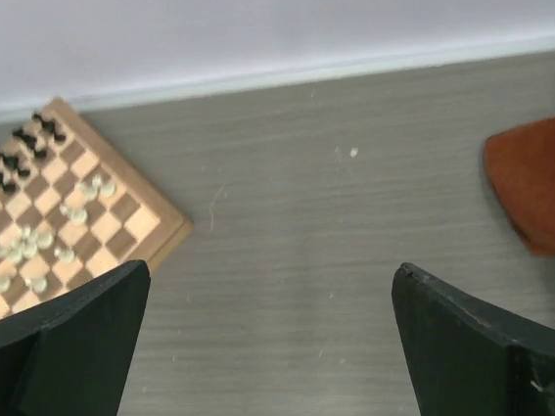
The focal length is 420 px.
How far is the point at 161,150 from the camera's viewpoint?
1.758ft

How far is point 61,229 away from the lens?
491 millimetres

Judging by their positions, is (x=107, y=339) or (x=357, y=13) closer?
(x=107, y=339)

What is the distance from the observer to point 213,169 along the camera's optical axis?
509mm

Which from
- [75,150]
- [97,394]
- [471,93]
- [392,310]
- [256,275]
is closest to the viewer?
[97,394]

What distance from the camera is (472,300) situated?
0.103 metres

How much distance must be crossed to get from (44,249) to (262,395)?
0.986 feet

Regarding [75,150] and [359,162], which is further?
[75,150]

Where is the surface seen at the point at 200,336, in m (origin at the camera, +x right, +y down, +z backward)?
(-0.080, 0.133, -0.436)

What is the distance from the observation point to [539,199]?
1.215 feet

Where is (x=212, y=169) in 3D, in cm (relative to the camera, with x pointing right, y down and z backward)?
(-7.7, -4.5, -50.9)

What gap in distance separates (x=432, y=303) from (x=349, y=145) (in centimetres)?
38.9

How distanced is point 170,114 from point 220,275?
233 millimetres

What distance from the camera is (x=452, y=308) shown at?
0.098m

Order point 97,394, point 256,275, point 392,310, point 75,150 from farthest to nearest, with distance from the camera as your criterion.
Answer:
point 75,150 → point 256,275 → point 392,310 → point 97,394

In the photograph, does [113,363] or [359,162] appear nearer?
[113,363]

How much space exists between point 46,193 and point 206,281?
0.236 m

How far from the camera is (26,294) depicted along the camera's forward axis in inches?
18.40

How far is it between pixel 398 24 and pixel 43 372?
1.642 feet

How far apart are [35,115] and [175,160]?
8.15 inches

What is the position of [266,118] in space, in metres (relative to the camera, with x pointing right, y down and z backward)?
(-0.013, -0.109, -0.521)

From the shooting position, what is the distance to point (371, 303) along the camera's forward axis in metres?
0.414

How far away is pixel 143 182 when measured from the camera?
0.494 meters
